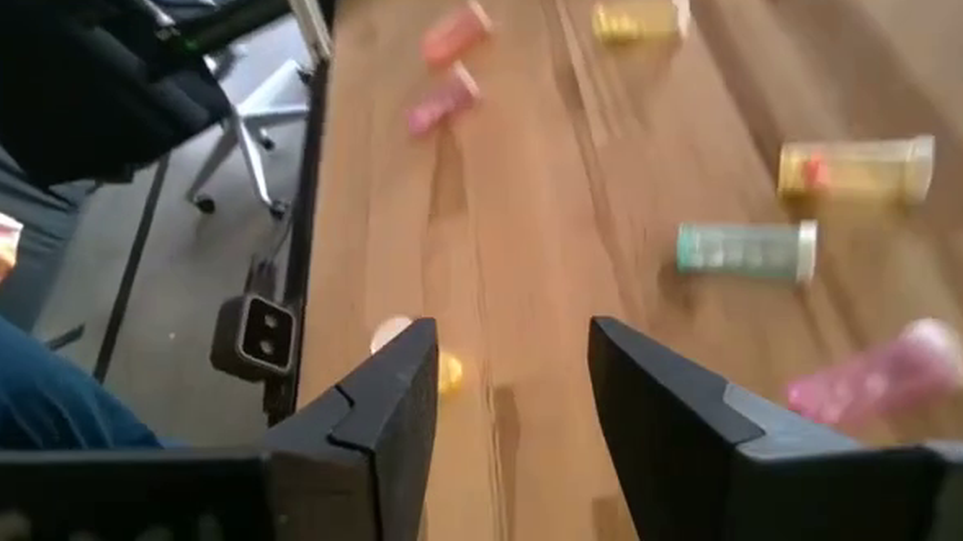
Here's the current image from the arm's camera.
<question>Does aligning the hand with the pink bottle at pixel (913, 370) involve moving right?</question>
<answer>Yes.</answer>
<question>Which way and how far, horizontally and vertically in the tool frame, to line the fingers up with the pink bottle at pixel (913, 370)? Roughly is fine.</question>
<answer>Right: 18 cm; down: 7 cm.</answer>
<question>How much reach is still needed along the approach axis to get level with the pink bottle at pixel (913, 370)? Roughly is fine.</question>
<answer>10 cm.</answer>
